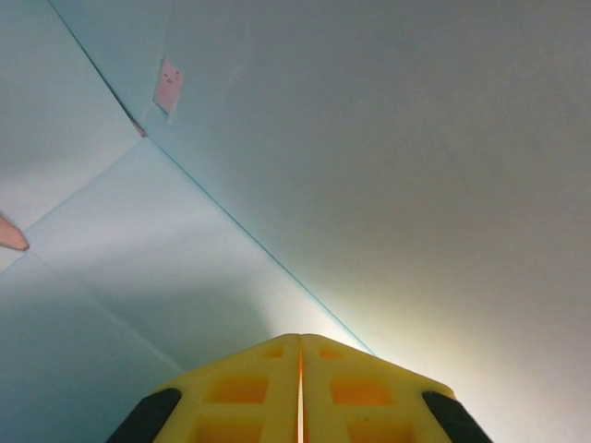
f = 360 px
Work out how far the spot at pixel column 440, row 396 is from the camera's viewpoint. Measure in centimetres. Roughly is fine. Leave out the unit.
6
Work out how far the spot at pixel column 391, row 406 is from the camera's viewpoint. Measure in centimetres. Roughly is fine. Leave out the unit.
6
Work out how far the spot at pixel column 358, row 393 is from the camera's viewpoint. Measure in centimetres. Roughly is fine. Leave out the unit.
7
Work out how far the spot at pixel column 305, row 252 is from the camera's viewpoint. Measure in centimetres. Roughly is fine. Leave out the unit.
8
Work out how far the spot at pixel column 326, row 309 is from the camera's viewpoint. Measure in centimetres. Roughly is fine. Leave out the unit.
10
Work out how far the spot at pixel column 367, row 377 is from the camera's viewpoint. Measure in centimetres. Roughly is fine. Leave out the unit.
7
